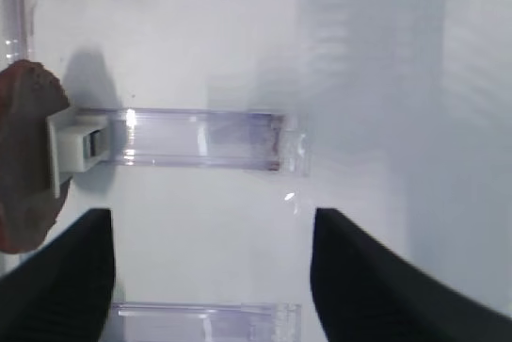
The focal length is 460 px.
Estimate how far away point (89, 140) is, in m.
0.247
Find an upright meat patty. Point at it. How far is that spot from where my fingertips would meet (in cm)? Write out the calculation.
Where the fingertips would meet: at (211, 238), depth ~ 12.2 cm
Upright meat patty: at (8, 158), depth ~ 19.4 cm
Ahead = object depth - fingertip depth = 19.4 - 12.2 = 7.2 cm
Right of the fingertips ~ -8.6 cm
Down from the fingertips ~ -1.9 cm
Distance = sqrt(ahead**2 + right**2 + down**2) = sqrt(7.2**2 + (-8.6)**2 + (-1.9)**2) = 11.4 cm
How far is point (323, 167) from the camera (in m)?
0.271
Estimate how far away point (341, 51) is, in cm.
25.5
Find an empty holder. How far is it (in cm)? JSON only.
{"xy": [201, 332], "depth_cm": 30.2}
